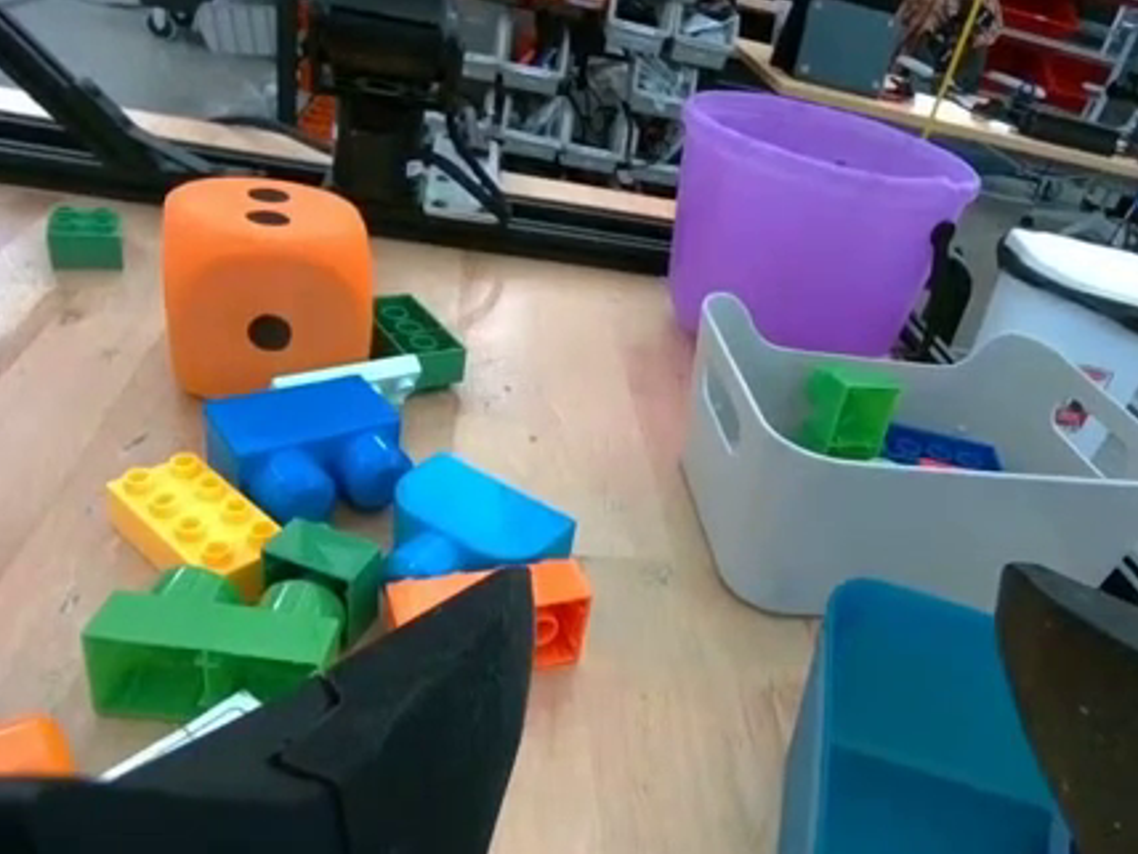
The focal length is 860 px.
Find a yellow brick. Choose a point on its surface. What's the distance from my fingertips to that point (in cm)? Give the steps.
Where the fingertips would meet: at (763, 599), depth ≈ 10.9 cm
Yellow brick: at (182, 514), depth ≈ 29.3 cm
Forward = object depth - fingertip depth = 29.3 - 10.9 = 18.4 cm
Right of the fingertips ≈ -18.1 cm
Down from the fingertips ≈ 0.3 cm
Distance = √(forward² + right² + down²) = √(18.4² + (-18.1)² + 0.3²) = 25.8 cm
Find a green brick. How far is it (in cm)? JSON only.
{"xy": [86, 248], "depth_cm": 44.4}
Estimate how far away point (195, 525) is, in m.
0.290
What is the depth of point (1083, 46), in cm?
369.5
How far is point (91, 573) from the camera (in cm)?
28.7
